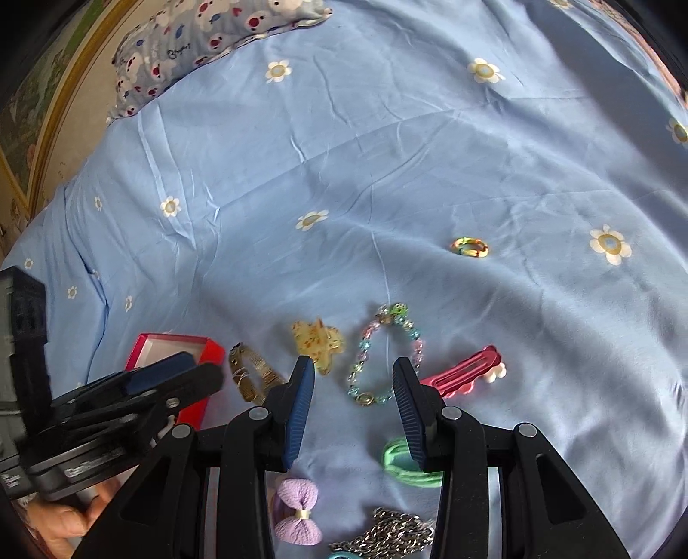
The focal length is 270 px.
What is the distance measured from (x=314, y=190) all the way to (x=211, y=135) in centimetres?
25.3

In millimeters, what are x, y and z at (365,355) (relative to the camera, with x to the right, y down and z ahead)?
(11, 44, 185)

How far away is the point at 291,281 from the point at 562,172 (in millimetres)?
334

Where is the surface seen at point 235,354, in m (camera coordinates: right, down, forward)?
(-0.083, 0.044, 0.176)

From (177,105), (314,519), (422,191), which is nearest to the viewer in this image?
(314,519)

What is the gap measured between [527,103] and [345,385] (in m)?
0.396

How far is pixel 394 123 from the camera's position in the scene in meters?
0.301

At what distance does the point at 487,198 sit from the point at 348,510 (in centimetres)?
28.9

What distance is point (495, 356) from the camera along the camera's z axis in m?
0.135

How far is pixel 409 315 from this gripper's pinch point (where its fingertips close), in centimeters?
7.6

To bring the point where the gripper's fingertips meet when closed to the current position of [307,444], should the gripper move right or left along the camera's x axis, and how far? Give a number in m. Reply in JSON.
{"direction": "left", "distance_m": 0.031}

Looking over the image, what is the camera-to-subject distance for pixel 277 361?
218mm

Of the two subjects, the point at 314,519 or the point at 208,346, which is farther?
the point at 208,346

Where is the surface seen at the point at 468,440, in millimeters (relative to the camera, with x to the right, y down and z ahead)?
(35, 43, 64)

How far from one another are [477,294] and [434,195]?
14.2 cm

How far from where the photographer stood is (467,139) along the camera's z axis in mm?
263

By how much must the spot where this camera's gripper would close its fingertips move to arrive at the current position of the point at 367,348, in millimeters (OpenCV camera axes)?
(12, 3, 59)

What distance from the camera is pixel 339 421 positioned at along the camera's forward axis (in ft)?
0.541

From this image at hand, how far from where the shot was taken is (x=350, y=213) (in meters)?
0.299

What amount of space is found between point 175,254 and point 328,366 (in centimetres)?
45.0

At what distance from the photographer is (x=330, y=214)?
0.315 metres

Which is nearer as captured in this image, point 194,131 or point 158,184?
point 194,131

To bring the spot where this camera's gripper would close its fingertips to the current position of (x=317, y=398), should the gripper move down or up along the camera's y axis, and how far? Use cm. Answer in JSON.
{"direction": "down", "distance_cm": 3.9}

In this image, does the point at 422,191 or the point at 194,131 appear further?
the point at 194,131

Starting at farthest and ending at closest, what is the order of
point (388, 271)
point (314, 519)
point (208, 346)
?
point (208, 346) > point (388, 271) > point (314, 519)

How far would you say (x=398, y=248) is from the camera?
0.718 feet

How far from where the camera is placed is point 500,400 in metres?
0.125
